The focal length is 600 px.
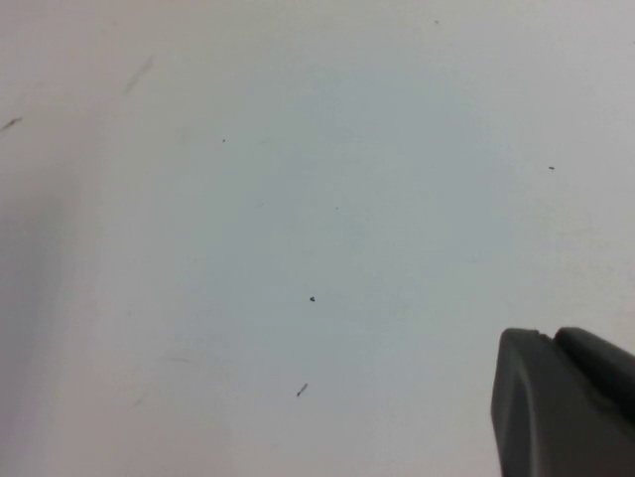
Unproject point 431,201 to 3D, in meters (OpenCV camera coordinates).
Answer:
(0.062, -0.024, 0.335)

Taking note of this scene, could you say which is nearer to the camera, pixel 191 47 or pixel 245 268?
pixel 245 268

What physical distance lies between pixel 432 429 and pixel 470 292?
0.235 feet

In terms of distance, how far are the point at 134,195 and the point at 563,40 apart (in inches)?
11.78

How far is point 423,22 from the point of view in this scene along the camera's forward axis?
1.469ft

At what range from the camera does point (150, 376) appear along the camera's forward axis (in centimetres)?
29.4

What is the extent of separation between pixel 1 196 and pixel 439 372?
298 mm

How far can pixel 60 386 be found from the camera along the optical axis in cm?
30.0

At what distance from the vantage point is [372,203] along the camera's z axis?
340 millimetres

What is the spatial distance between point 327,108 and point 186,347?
0.613 feet

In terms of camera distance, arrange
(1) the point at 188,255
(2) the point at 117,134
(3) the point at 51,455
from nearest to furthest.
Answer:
(3) the point at 51,455, (1) the point at 188,255, (2) the point at 117,134

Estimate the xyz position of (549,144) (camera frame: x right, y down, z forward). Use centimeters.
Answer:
(13.2, -5.7, 35.0)

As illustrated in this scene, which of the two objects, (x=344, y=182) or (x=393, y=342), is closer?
(x=393, y=342)

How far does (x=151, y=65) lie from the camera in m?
0.456

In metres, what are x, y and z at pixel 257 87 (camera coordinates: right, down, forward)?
(-0.044, -0.109, 0.423)

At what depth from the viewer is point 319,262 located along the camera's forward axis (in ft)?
1.050

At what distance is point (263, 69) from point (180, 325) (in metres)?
0.212

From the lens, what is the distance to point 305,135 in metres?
0.386

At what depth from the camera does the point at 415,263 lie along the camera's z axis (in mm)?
310

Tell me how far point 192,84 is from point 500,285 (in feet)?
0.865

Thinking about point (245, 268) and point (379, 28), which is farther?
point (379, 28)

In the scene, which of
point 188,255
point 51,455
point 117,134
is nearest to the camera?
point 51,455

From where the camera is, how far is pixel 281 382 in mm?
280
